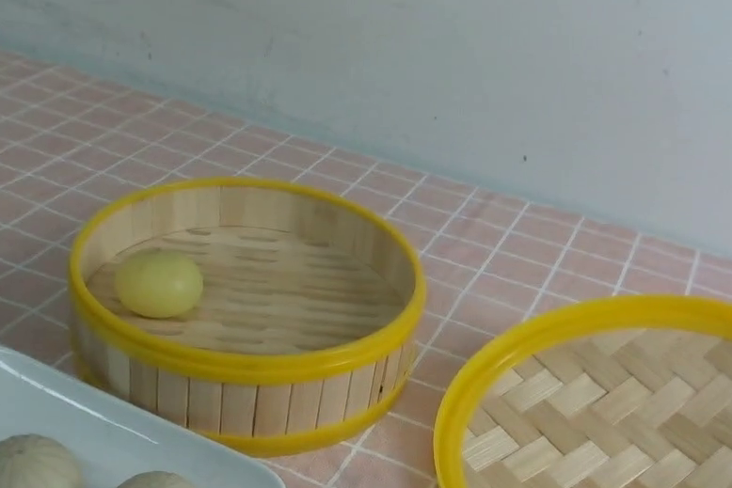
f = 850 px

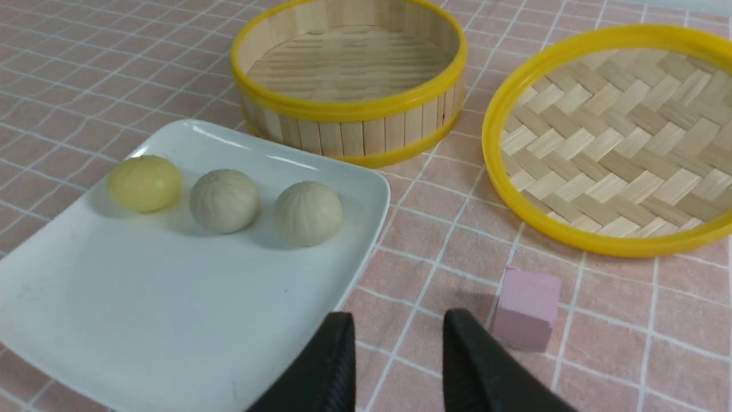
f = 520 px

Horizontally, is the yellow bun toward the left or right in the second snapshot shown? Left.
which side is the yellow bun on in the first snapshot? Left.
